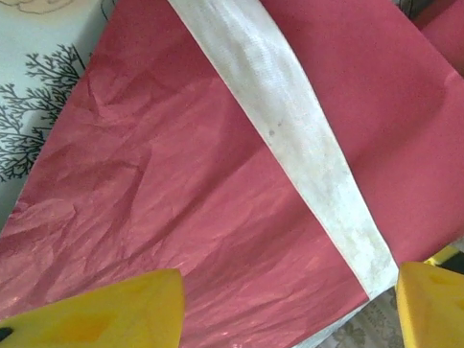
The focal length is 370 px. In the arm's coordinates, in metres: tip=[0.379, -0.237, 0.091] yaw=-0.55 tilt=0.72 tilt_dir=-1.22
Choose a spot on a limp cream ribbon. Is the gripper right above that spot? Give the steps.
Limp cream ribbon: at (242, 40)
Where the gripper would land: (177, 126)
Gap right in the image ≈ 0.026 m
Gap up in the image ≈ 0.026 m
Image right, in the arm's axes = (cos(yaw), sin(yaw)) = (cos(-0.55), sin(-0.55)) = (0.853, -0.523)
Image up, in the arm's axes = (-sin(yaw), cos(yaw)) = (0.523, 0.853)
Move = gap right × image right + gap up × image up = 0.026 × (0.853, -0.523) + 0.026 × (0.523, 0.853) = (0.036, 0.009) m
New position = tip + move = (0.379, -0.237) + (0.036, 0.009) = (0.415, -0.228) m
Distance to move = √(0.036² + 0.009²) = 0.037 m
Lined up (within 0.02 m)? 0.037 ≥ 0.02, so no
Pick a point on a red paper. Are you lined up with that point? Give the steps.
Red paper: at (154, 174)
Where the gripper would land: (177, 126)
Gap right in the image ≈ -0.013 m
Gap up in the image ≈ -0.016 m
Image right, in the arm's axes = (cos(yaw), sin(yaw)) = (cos(-0.55), sin(-0.55)) = (0.853, -0.523)
Image up, in the arm's axes = (-sin(yaw), cos(yaw)) = (0.523, 0.853)
Move = gap right × image right + gap up × image up = -0.013 × (0.853, -0.523) + (-0.016) × (0.523, 0.853) = (-0.019, -0.007) m
New position = tip + move = (0.379, -0.237) + (-0.019, -0.007) = (0.360, -0.244) m
Distance to move = √((-0.019)² + (-0.007)²) = 0.02025 m
Lined up (within 0.02 m)? 0.02025 ≥ 0.02, so no
